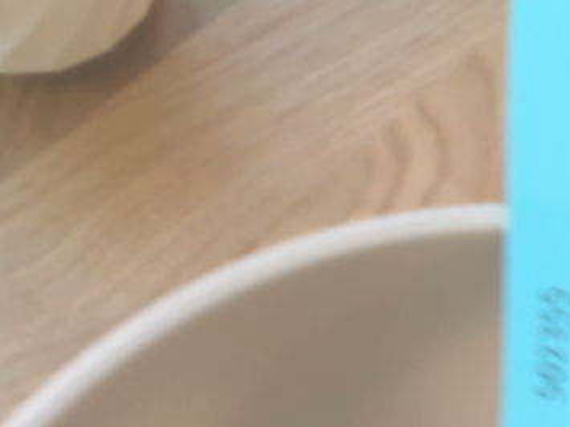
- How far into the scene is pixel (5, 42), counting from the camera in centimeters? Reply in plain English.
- Along the camera's viewing axis, pixel (5, 42) is 23.2 centimetres out.
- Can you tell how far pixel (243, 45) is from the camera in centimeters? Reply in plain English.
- Pixel (243, 45) has a depth from the camera of 26.4 centimetres.
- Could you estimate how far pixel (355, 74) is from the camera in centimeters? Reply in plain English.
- From the lens, pixel (355, 74) is about 26.3 centimetres away.
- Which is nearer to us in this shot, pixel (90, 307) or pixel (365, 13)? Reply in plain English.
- Between pixel (90, 307) and pixel (365, 13), the lens is nearest to pixel (90, 307).
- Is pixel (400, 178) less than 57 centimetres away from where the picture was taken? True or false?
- True.
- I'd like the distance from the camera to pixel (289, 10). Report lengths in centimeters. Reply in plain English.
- Relative to the camera, pixel (289, 10) sits at a depth of 26.9 centimetres.
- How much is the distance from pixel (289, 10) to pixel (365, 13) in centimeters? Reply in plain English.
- Straight-line distance, pixel (289, 10) to pixel (365, 13): 2.1 centimetres.
